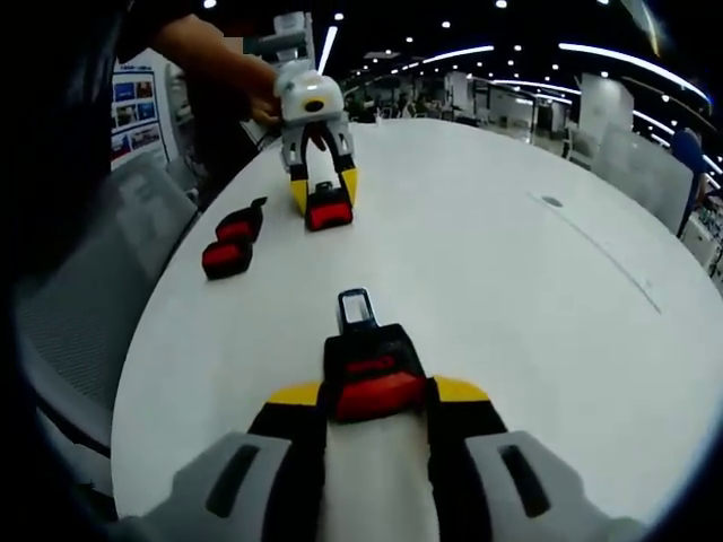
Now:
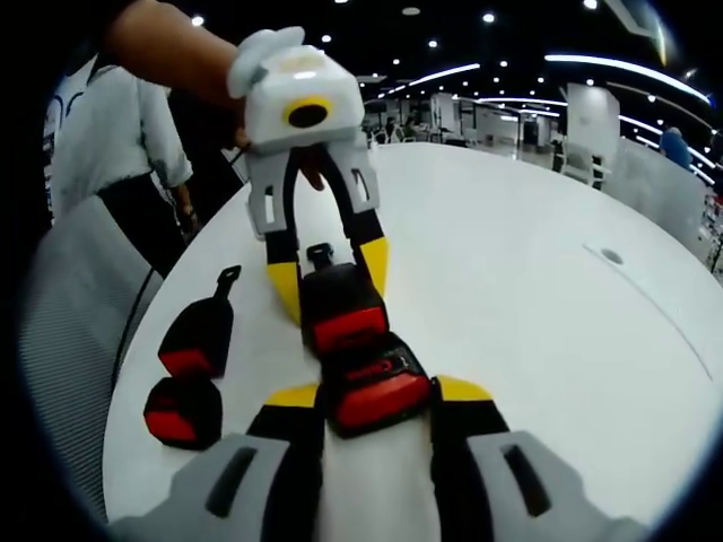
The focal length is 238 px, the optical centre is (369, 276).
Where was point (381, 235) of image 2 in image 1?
[354, 168]
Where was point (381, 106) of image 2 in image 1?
[394, 82]
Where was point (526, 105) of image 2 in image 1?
[542, 90]
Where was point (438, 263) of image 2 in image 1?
[398, 191]
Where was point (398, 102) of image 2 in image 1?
[412, 78]
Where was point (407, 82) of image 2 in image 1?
[421, 60]
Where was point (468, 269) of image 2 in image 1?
[417, 194]
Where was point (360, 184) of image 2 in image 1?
[343, 141]
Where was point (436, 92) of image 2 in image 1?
[450, 70]
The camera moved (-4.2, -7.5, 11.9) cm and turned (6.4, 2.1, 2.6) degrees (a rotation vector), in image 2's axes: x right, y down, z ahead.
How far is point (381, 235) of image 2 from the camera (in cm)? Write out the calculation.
In image 1: (354, 168)
Lens distortion: too large to triangulate
Depth ≈ 16.8 cm
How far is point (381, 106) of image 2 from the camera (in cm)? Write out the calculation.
In image 1: (394, 82)
Lens distortion: too large to triangulate
Depth ≈ 495.4 cm
